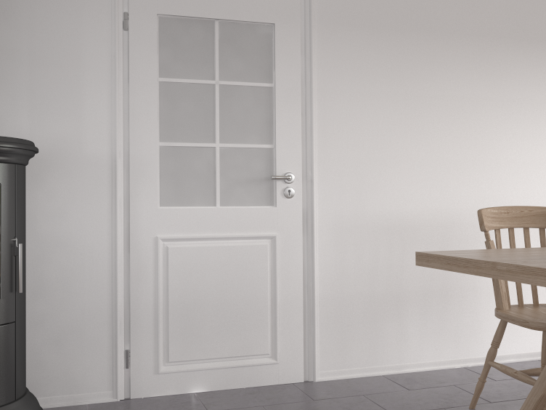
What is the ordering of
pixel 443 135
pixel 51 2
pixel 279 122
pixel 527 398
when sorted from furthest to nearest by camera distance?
1. pixel 443 135
2. pixel 279 122
3. pixel 51 2
4. pixel 527 398

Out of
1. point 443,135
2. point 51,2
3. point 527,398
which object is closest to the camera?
point 527,398

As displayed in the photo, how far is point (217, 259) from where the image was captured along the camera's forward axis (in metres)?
3.21

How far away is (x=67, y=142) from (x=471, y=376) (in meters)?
2.38

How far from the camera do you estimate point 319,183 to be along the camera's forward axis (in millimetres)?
3374

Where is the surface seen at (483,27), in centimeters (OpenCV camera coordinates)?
(121, -102, 368)

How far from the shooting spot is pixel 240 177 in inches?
129

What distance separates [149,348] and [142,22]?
1.58 m

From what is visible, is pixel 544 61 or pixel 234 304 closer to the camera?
pixel 234 304

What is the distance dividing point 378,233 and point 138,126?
4.53 feet

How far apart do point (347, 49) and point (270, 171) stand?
78 centimetres

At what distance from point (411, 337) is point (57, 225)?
1940mm

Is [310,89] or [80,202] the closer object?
[80,202]

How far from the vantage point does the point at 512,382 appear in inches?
130

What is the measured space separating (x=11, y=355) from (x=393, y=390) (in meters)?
1.78

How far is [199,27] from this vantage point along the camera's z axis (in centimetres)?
321

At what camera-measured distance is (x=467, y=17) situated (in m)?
3.65

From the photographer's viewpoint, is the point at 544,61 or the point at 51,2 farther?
the point at 544,61

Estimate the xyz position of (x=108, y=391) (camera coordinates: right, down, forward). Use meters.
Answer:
(-0.77, 0.88, 3.05)

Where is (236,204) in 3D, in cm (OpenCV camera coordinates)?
(-19, 0, 326)

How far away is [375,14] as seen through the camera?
11.4 feet

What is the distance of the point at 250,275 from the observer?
3262mm

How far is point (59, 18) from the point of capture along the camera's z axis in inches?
118
